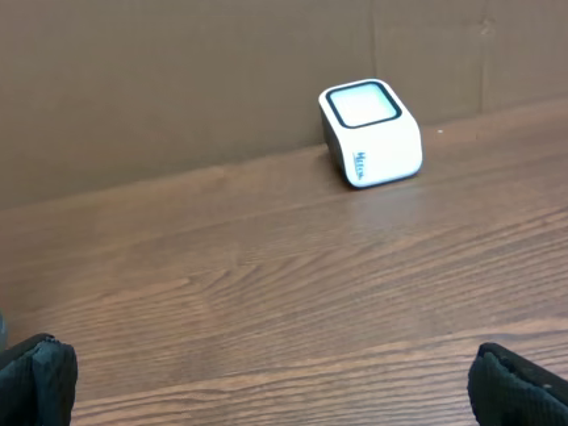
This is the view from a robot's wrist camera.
What is the distance between the point at x=241, y=313 and the point at x=237, y=118, measured point to point? Report lengths in cm. Digits only.
34.4
Need to know the nearer one: the point at x=205, y=253 or the point at x=241, y=313.
point at x=241, y=313
The point at x=409, y=297 or the point at x=237, y=118, which one's closer?
point at x=409, y=297
how far away is the point at x=316, y=337 from the camera in this shot
Report lengths in cm. Digits only.
31.9
Compute the depth of the point at x=508, y=26 in camera coordinates. Report lengths in cm. Digits only.
57.0
Let me know the depth of the point at x=174, y=87. Report lengths in cm. Digits only.
58.9
